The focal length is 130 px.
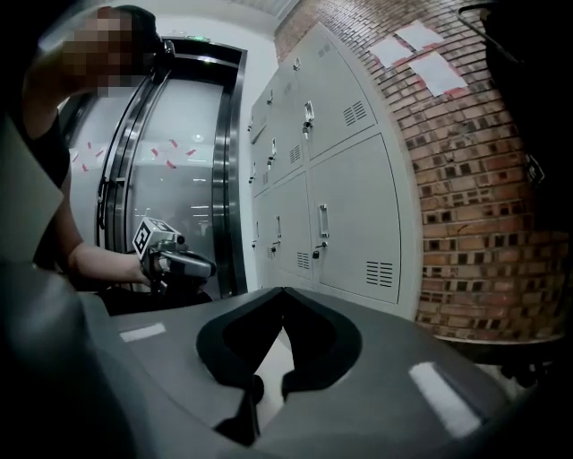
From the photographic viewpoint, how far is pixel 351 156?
1.126 feet

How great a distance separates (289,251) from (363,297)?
1.167 ft

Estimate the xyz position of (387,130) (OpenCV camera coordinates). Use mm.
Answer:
(252, -248, 253)

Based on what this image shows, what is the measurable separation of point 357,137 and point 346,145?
42mm

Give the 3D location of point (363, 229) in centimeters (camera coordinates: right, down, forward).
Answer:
(20.0, 0.6, 33.3)

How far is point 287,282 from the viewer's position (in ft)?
2.04

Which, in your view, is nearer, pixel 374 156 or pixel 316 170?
pixel 374 156

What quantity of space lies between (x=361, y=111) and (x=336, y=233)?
1.241ft

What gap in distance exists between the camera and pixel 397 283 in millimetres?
257

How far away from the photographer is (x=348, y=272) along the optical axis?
0.36m

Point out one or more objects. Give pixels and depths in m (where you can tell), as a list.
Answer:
- curved glass door [180,162]
- lockers [349,225]: 0.365 m

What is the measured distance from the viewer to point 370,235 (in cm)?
31.8

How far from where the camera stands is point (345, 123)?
34.0cm

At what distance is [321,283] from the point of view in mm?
449

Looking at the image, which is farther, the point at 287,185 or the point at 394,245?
the point at 287,185

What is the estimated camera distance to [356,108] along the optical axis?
0.989 ft

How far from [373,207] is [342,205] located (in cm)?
9.3

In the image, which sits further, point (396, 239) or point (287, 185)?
point (287, 185)
